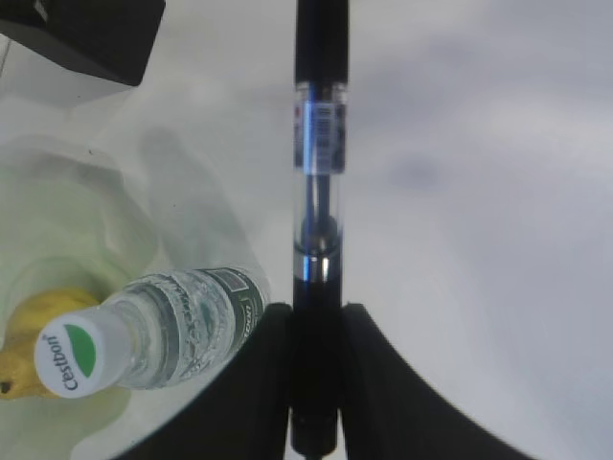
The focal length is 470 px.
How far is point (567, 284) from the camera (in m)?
0.301
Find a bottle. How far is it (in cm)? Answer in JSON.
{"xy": [175, 323], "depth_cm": 22.1}
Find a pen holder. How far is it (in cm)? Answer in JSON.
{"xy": [101, 38], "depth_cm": 32.7}
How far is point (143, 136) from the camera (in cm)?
37.8
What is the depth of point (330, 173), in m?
0.099
